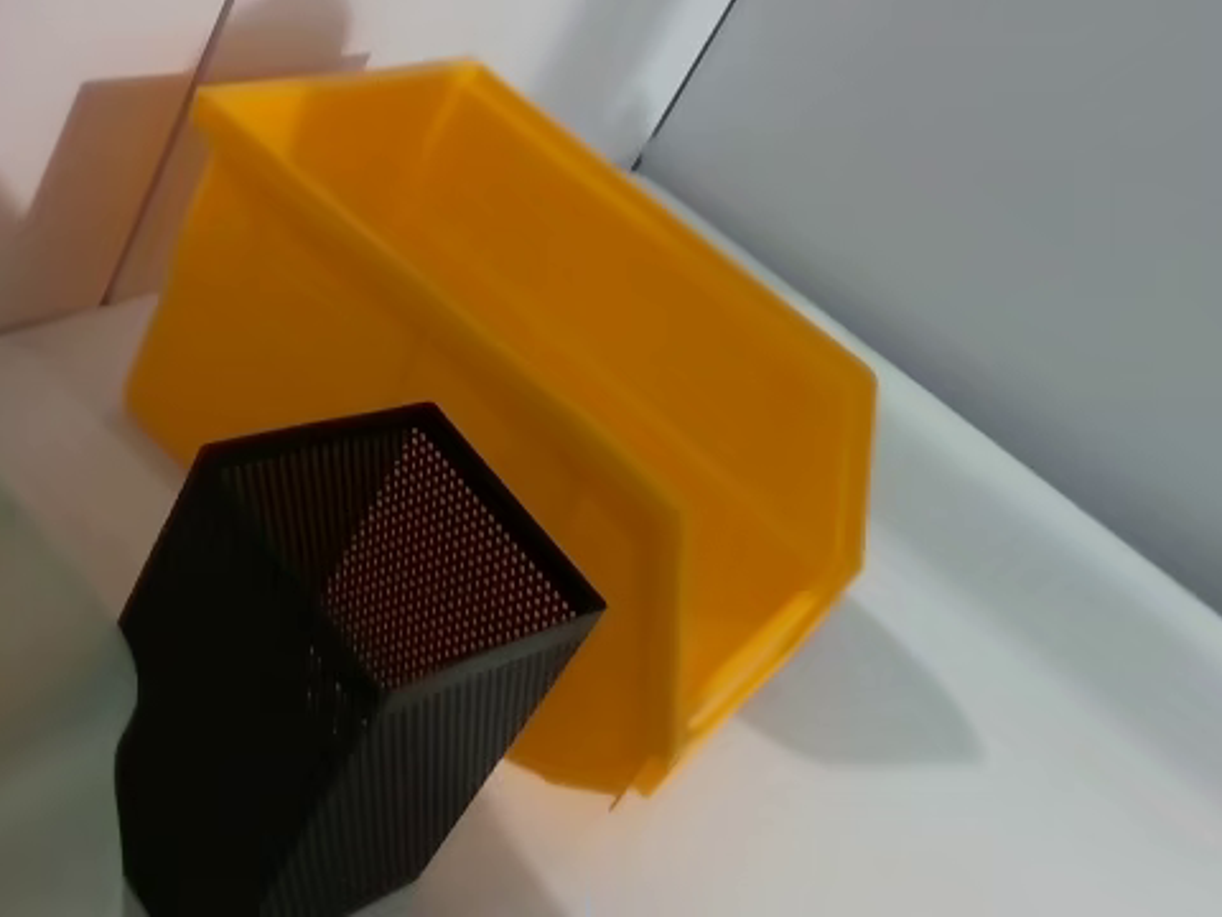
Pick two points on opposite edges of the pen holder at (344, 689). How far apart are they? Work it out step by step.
Real size ≈ 10.0 cm
Edge pixels: (148, 559), (477, 791)
Apparent size = sqrt((477 - 148)^2 + (791 - 559)^2) = 403 px
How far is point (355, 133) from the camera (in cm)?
50.1
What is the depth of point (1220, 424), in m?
0.774
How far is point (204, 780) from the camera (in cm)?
34.5
